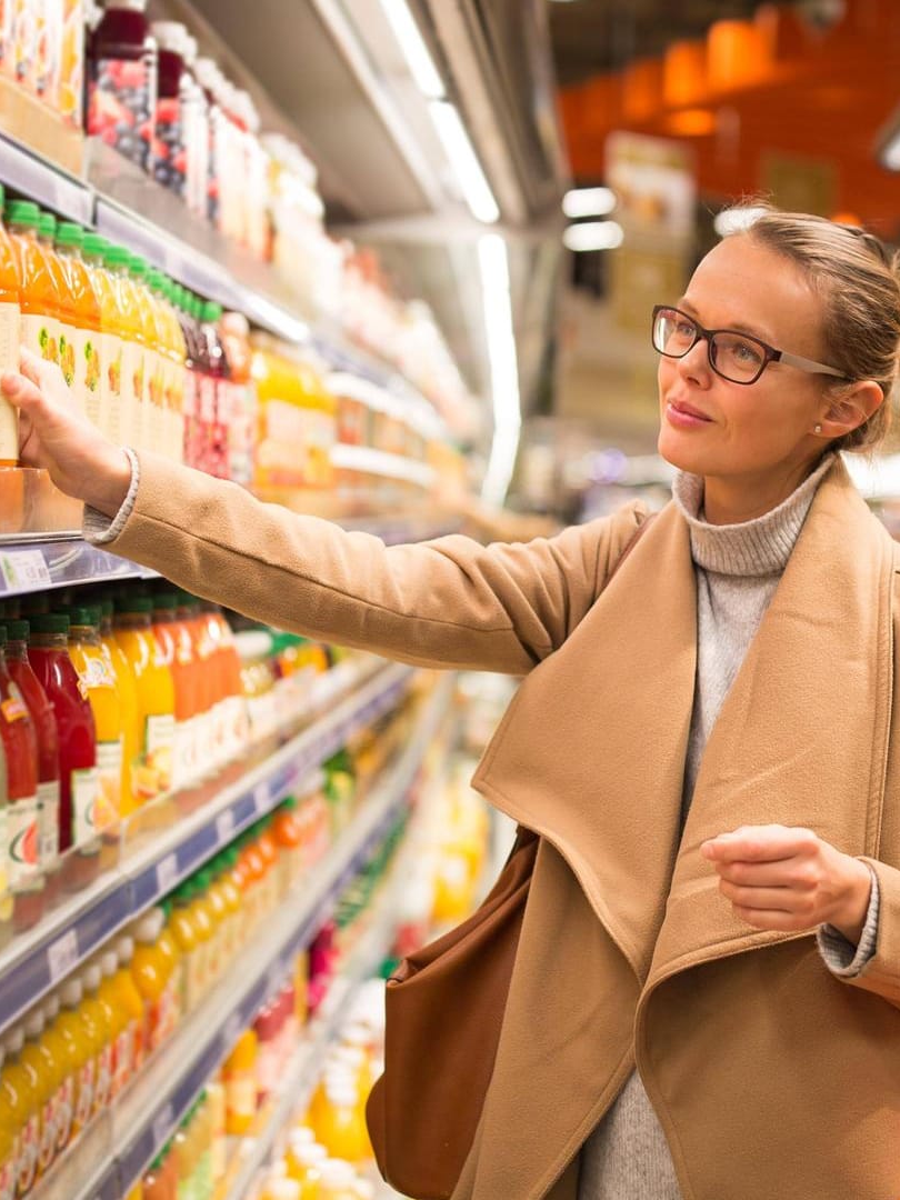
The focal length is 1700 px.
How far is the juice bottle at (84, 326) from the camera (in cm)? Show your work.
Endpoints: (71, 222), (94, 423)
Physical size ≈ 22.0 cm
Apparent size = sqrt((94 - 71)^2 + (423 - 222)^2) = 202 px
Distance = focal length * physical size / apparent size = 1700 * 22.0 / 202 = 185.1 cm
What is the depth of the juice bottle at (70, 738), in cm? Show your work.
Endpoints: (47, 612), (89, 853)
Physical size ≈ 28.4 cm
Apparent size = sqrt((89 - 47)^2 + (853 - 612)^2) = 245 px
Distance = focal length * physical size / apparent size = 1700 * 28.4 / 245 = 197.1 cm
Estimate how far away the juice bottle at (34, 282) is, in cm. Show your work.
Endpoints: (27, 200), (45, 360)
Physical size ≈ 16.3 cm
Apparent size = sqrt((45 - 27)^2 + (360 - 200)^2) = 161 px
Distance = focal length * physical size / apparent size = 1700 * 16.3 / 161 = 172.1 cm
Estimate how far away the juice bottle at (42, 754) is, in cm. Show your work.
Endpoints: (19, 618), (57, 869)
Physical size ≈ 28.4 cm
Apparent size = sqrt((57 - 19)^2 + (869 - 618)^2) = 254 px
Distance = focal length * physical size / apparent size = 1700 * 28.4 / 254 = 190.1 cm
